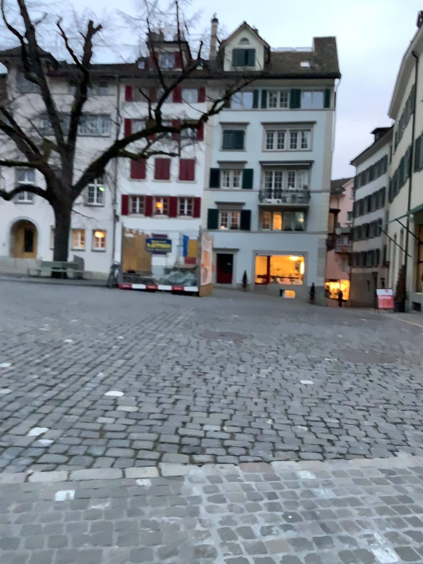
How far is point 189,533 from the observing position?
2164 mm

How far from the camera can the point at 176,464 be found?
9.50 ft

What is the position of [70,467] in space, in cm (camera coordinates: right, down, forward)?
(-83, 113, 278)

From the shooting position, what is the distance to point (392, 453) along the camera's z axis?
324 cm

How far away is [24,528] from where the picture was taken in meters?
2.11

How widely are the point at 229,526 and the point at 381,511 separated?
83 cm

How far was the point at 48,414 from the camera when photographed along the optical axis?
3678 millimetres

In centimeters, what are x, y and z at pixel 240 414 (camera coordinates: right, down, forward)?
(25, 116, 394)

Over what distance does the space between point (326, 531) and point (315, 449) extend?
104 cm

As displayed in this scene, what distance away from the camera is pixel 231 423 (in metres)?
3.71

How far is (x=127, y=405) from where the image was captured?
3.99 m

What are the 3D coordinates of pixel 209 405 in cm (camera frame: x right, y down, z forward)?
(-1, 114, 413)

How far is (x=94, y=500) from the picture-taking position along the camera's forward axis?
2.40m

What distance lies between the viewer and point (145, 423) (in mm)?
3611
